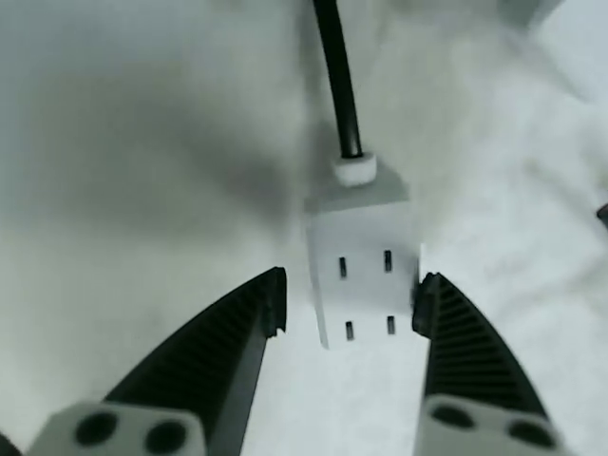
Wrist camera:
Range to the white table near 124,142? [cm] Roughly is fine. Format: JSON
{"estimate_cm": 12}
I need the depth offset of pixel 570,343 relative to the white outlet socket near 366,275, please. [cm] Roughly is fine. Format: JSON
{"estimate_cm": 3}
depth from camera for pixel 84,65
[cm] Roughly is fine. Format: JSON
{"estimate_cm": 11}
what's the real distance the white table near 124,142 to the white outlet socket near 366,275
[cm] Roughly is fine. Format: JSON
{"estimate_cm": 8}
